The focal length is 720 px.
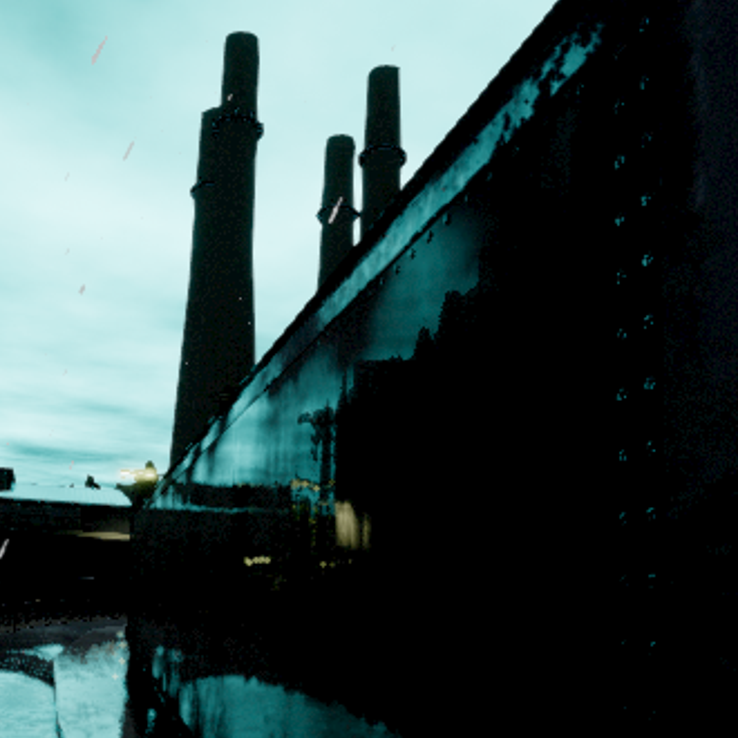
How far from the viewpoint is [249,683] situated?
3.90 metres

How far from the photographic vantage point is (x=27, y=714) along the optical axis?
39.1 ft

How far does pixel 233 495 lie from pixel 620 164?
3.78m

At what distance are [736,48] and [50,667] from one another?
20.4 metres

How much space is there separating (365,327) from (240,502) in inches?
87.9

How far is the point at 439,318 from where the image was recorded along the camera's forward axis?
7.56 feet

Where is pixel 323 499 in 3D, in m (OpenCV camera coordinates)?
(-0.21, 0.57, 3.09)

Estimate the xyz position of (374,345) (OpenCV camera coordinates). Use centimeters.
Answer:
(0, -7, 277)

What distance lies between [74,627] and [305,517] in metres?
29.4

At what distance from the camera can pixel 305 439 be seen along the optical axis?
11.3 ft

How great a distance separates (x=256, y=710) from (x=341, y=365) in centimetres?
204

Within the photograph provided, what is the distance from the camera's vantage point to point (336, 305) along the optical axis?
10.6 feet

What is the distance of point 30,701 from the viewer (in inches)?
516

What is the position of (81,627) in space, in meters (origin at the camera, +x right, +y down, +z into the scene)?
(-12.44, 11.16, 28.19)

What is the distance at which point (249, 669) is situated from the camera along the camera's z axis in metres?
3.94

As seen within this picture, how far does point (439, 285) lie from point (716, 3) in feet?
3.20

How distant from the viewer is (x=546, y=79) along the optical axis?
194 cm

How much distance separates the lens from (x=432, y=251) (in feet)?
7.94
